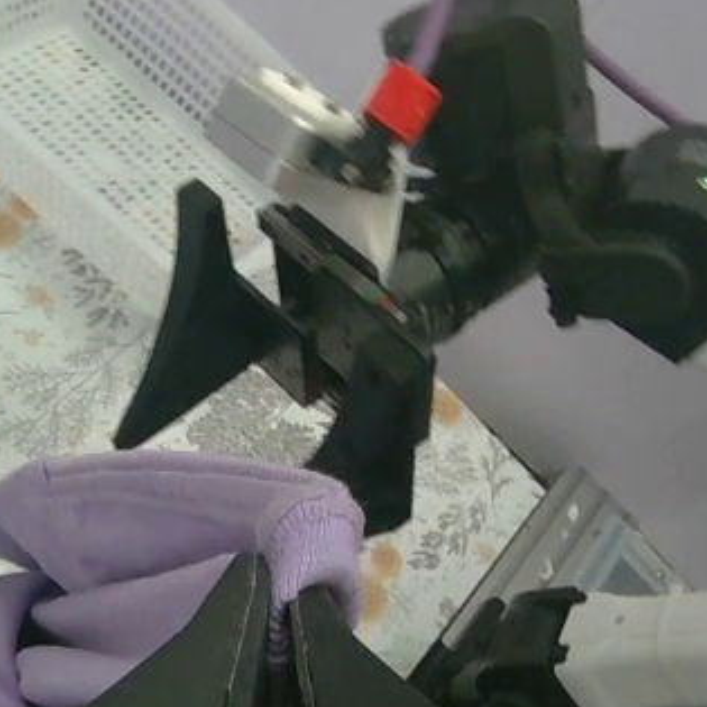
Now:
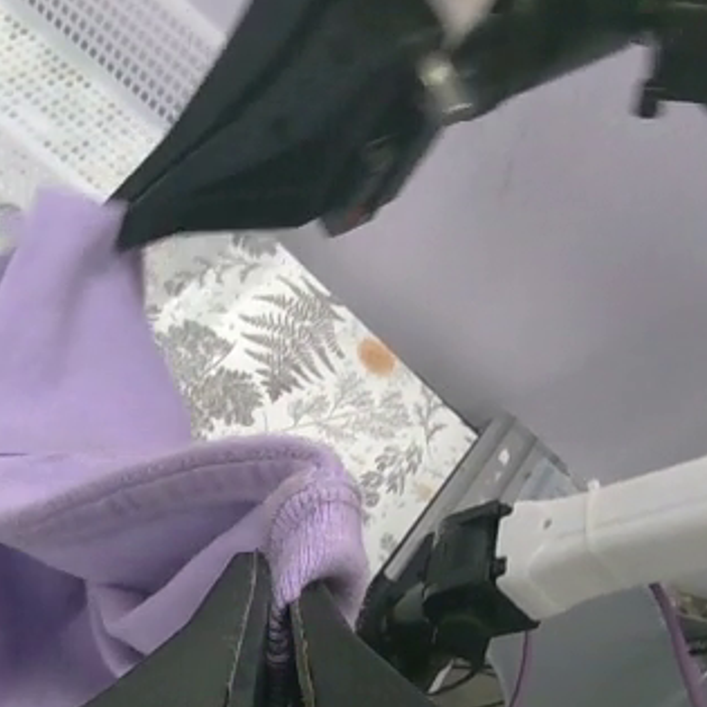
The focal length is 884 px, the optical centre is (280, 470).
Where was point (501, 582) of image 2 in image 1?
[559, 670]
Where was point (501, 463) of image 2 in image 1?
[569, 520]
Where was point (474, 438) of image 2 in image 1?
[542, 494]
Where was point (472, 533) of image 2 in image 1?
[541, 614]
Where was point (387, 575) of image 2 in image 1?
[444, 643]
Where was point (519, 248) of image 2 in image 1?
hidden
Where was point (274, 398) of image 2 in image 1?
hidden
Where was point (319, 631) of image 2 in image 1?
on the gripper
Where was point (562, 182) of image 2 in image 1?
hidden
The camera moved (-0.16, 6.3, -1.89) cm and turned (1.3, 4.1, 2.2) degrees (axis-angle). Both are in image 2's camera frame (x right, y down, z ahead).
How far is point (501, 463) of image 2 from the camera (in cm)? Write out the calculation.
Match in image 1: (569, 520)
Lens distortion: small
Corrected for the turn = (569, 520) rotated by (-1.3, -4.1, -2.2) degrees = (503, 529)
Shift in y = 529 - 463 = 66 px
Pixels from centre = 529 - 470 = 59 px
Depth = (focal length × move down - pixels from centre × move ahead) / shift = (884 × 6.3 - 59 × (-1.89)) / 66 = (5569.2 - (-111.51)) / 66 = 5680.71 / 66 = 86.1 cm
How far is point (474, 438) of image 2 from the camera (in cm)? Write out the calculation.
Match in image 1: (542, 494)
Lens distortion: small
Corrected for the turn = (542, 494) rotated by (-1.3, -4.1, -2.2) degrees = (476, 505)
Shift in y = 505 - 438 = 67 px
Pixels from centre = 505 - 470 = 35 px
Depth = (focal length × move down - pixels from centre × move ahead) / shift = (884 × 6.3 - 35 × (-1.89)) / 67 = (5569.2 - (-66.15)) / 67 = 5635.35 / 67 = 84.1 cm
